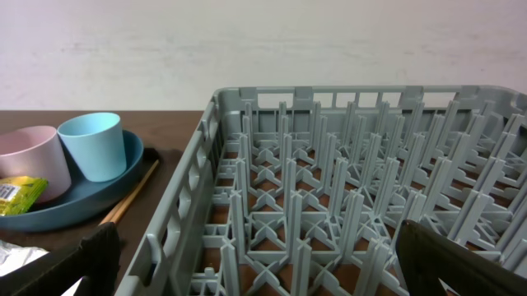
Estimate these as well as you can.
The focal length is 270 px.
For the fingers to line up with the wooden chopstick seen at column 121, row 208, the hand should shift 177 millimetres to the left.
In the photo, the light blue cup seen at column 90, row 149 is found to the left of the gripper.
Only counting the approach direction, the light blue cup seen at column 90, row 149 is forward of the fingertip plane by 235 millimetres.
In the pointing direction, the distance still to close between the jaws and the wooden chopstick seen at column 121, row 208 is 199 millimetres.
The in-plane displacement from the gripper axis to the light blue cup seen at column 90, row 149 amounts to 220 millimetres to the left and 73 millimetres down.
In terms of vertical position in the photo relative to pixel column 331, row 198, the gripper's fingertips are further down.
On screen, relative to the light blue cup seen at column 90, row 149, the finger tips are lower.
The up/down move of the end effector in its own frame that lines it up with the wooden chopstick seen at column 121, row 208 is 138 millimetres down.
